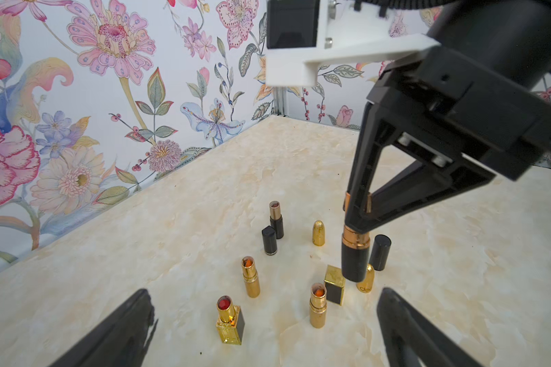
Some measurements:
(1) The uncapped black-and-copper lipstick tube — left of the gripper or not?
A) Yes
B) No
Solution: B
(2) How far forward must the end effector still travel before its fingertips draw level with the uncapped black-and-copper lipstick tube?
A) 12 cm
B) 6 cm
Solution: B
